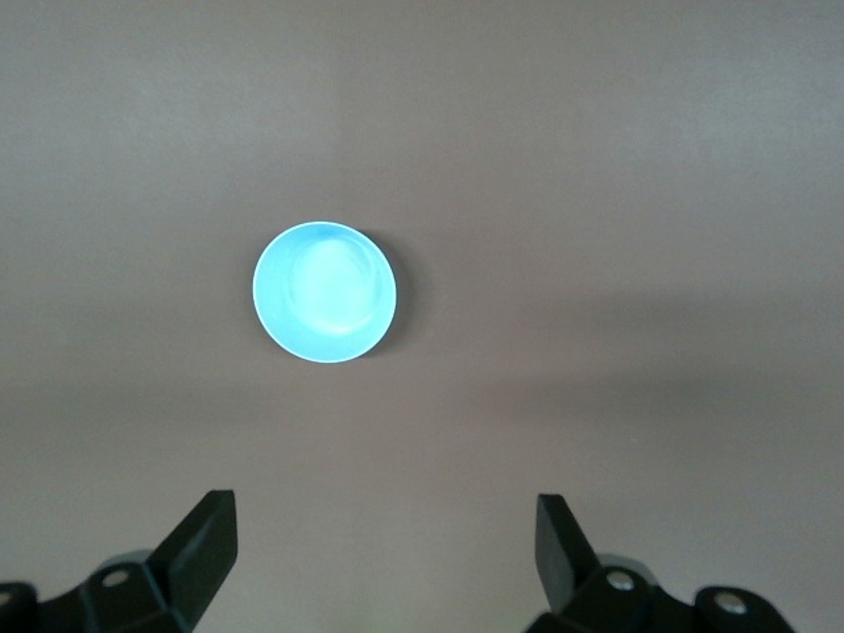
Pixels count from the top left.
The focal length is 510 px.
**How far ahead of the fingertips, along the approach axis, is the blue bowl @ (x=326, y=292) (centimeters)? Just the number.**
31.1

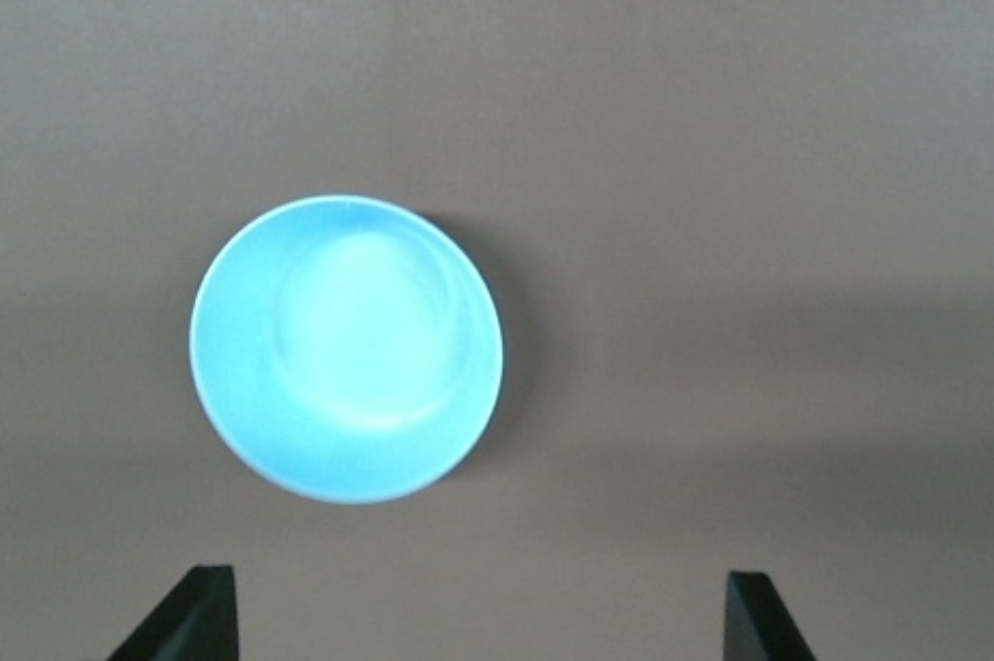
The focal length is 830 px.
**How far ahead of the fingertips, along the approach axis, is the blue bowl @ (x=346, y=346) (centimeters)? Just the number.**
19.7

